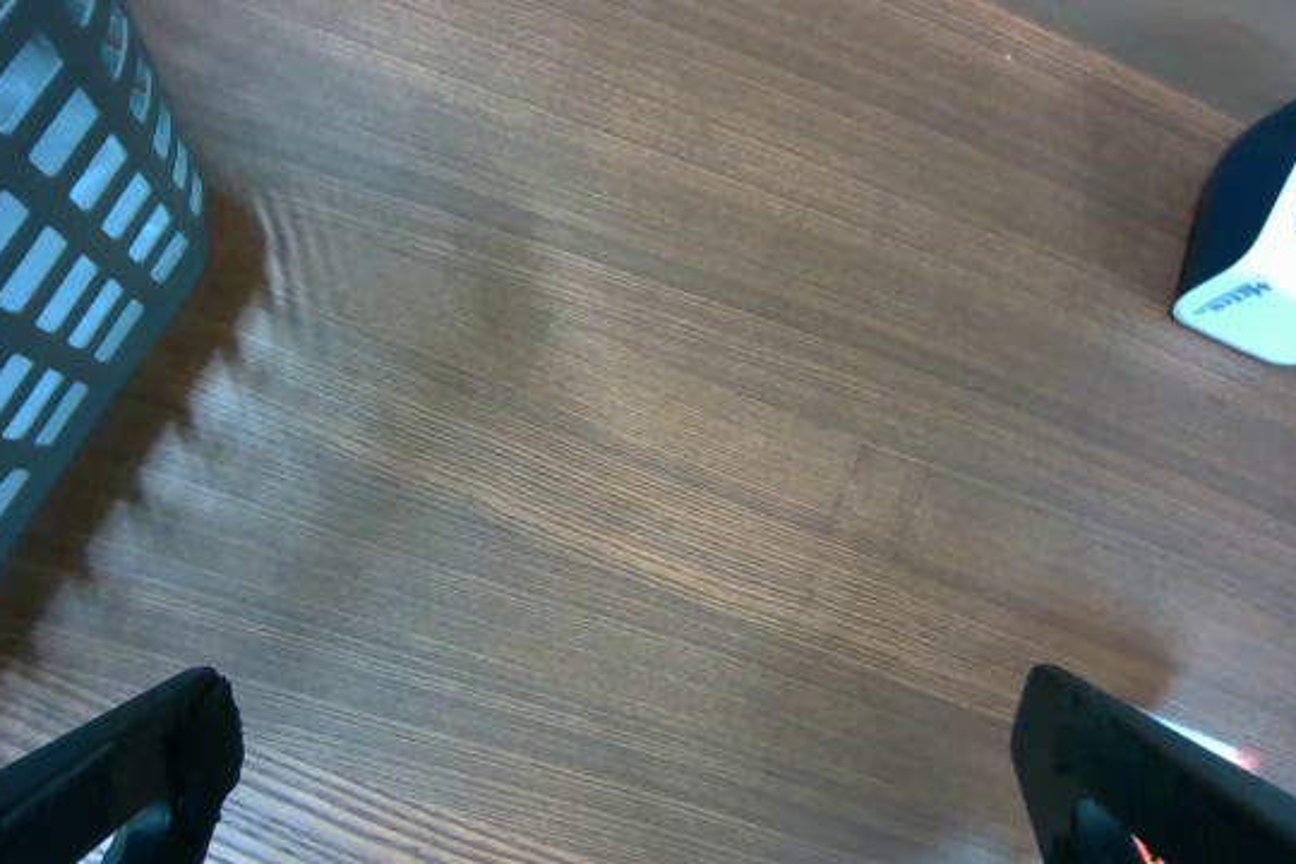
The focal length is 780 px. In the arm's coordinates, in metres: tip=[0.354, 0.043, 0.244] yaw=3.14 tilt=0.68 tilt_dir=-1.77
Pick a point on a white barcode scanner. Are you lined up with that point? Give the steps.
White barcode scanner: pixel (1290, 255)
Where the gripper would land, going straight down: (533, 626)
Gap right in the image: about 0.354 m
Gap up in the image: about 0.175 m
Image right, in the arm's axes = (cos(yaw), sin(yaw)) = (cos(3.14), sin(3.14)) = (-1.000, 0.002)
Image up, in the arm's axes = (-sin(yaw), cos(yaw)) = (-0.002, -1.000)
Move = gap right * image right + gap up * image up = 0.354 * (-1.000, 0.002) + 0.175 * (-0.002, -1.000) = (-0.354, -0.174) m
New position = tip + move = (0.354, 0.043) + (-0.354, -0.174) = (0.000, -0.131) m
Distance to move = sqrt((-0.354)^2 + (-0.174)^2) = 0.394 m
Lined up (within 0.02 m)? 0.394 >= 0.02, so no
